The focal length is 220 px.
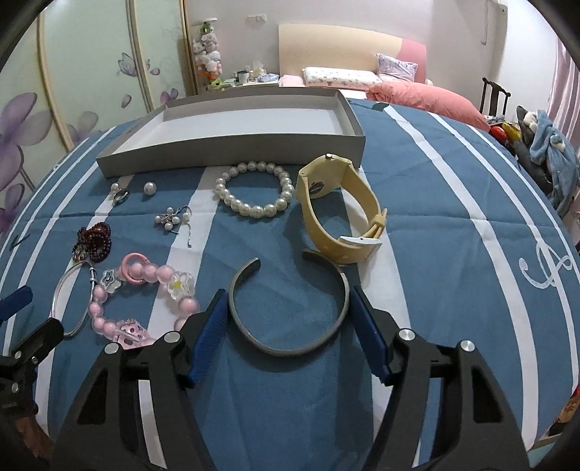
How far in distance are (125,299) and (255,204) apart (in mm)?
124

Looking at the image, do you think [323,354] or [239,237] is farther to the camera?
[239,237]

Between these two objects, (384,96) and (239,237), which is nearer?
(239,237)

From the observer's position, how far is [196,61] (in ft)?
4.79

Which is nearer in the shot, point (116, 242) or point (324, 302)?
point (324, 302)

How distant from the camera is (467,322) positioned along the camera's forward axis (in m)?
0.10

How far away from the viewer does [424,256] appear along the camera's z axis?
0.455ft

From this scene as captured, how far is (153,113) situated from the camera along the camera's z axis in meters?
0.30

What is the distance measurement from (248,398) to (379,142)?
0.941 feet

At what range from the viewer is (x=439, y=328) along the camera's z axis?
0.10 m

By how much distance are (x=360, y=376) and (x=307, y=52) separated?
2256 millimetres

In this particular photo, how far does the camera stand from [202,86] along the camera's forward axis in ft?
5.57

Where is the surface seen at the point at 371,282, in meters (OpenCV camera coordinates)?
(0.050, 0.029, 0.128)

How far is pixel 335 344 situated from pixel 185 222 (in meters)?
0.14

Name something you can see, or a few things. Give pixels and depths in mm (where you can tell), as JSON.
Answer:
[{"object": "pink bead bracelet", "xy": [141, 301]}, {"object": "pearl bracelet", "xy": [254, 194]}, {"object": "yellow wristwatch", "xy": [341, 207], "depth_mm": 171}, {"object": "open grey cuff bangle", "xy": [288, 308]}, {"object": "grey tray", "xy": [232, 145], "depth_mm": 190}]

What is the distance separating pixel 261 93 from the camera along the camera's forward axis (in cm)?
32.1

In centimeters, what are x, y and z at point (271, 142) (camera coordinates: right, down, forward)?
(-1.6, -8.2, 18.7)

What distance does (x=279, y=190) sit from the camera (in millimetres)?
185
